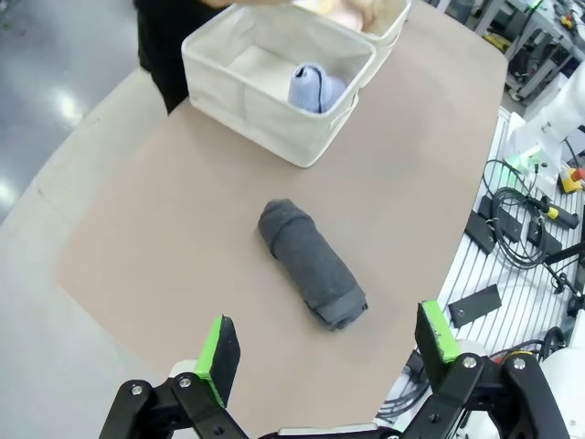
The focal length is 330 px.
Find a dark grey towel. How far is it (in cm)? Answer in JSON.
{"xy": [332, 293], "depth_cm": 44.3}
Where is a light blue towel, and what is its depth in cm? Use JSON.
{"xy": [313, 91], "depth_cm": 49.7}
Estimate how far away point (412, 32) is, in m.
0.756
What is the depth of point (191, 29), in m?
0.639
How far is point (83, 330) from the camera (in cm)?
118.0
